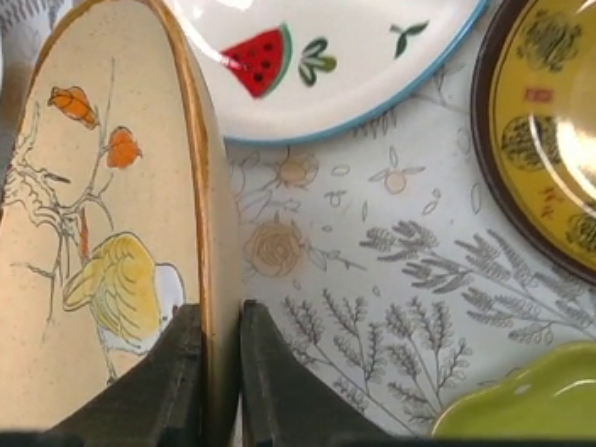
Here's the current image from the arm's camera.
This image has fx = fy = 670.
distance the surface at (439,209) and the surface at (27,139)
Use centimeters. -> Roughly 17.5cm.
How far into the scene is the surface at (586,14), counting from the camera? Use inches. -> Roughly 10.6in from the viewpoint.
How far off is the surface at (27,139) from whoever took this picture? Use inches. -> Approximately 10.3in.
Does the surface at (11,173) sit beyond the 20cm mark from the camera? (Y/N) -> Y
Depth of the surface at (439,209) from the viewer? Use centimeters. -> Depth: 29.2cm.
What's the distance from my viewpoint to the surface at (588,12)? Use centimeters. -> Maybe 26.9cm.
